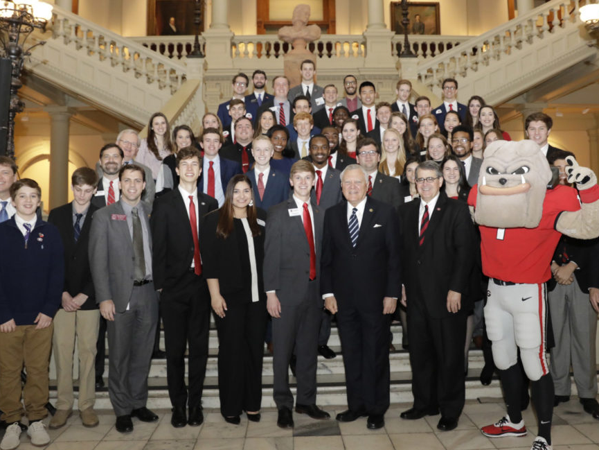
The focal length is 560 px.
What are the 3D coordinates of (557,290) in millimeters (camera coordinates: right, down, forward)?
(2253, 575, 4804)

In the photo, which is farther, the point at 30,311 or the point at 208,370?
the point at 208,370

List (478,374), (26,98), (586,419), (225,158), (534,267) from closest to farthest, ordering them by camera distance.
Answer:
(534,267), (586,419), (478,374), (225,158), (26,98)

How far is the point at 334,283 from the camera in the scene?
14.8 ft

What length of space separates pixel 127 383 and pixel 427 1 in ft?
55.4

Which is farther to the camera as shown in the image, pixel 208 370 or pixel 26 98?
pixel 26 98

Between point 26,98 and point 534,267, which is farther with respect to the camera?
point 26,98

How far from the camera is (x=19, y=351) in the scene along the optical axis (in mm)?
4333

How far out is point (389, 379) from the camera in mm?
4474

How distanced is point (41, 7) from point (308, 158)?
474 centimetres

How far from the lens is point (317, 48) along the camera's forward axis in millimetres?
13532

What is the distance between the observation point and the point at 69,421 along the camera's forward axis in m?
4.71

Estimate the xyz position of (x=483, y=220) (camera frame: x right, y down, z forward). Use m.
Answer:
(1.22, -0.03, 3.66)

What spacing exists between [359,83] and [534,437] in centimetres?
963

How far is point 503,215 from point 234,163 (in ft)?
10.7

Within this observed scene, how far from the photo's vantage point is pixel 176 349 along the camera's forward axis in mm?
4462

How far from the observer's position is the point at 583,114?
17.2m

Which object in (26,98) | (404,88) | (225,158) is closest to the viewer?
(225,158)

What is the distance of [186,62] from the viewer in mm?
12031

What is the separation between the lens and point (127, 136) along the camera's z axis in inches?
226

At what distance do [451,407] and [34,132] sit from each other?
1703 centimetres

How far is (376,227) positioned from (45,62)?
8.67 m

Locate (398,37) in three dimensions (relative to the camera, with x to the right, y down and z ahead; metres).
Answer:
(2.46, -4.66, 13.74)
